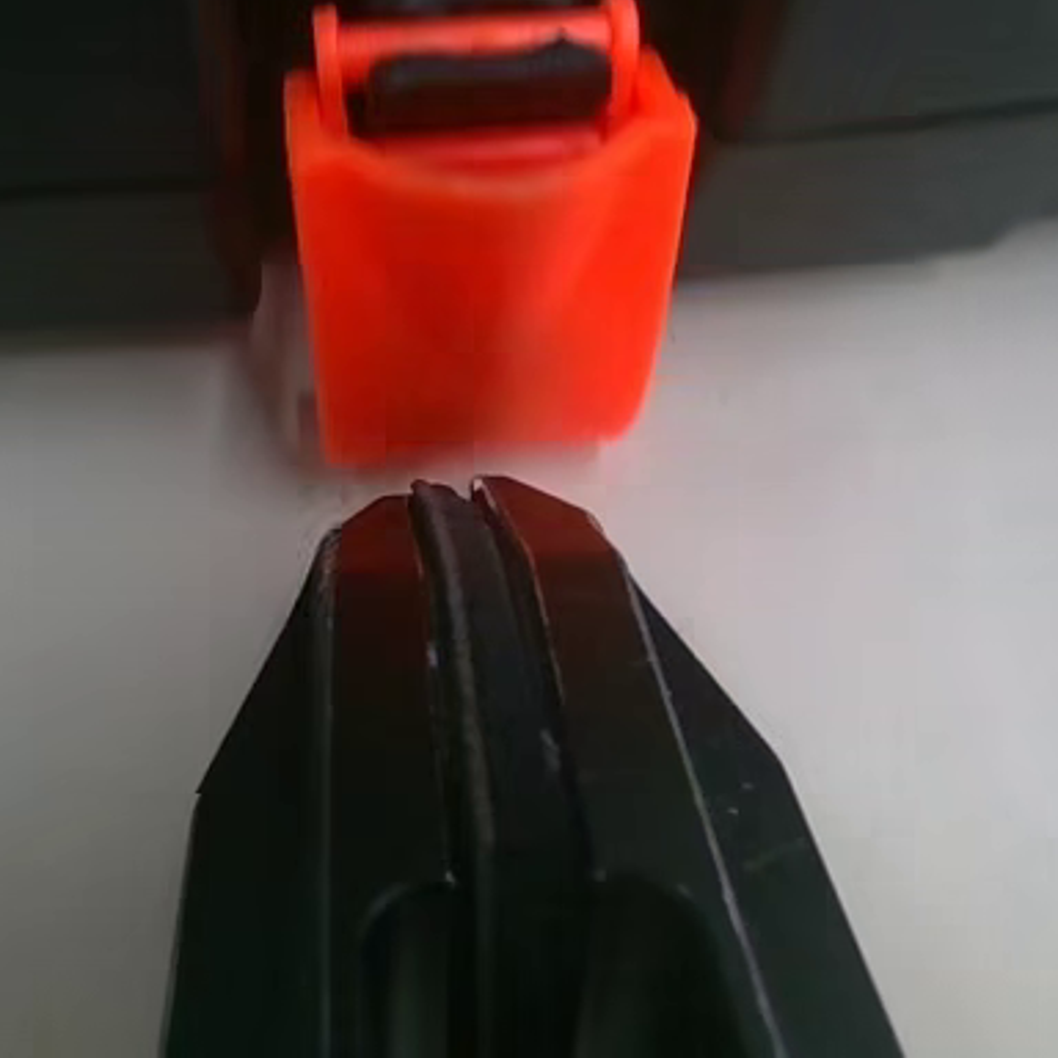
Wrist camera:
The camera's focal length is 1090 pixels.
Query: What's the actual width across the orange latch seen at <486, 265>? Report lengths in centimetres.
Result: 2.7 centimetres
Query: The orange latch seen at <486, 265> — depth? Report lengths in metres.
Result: 0.077 metres
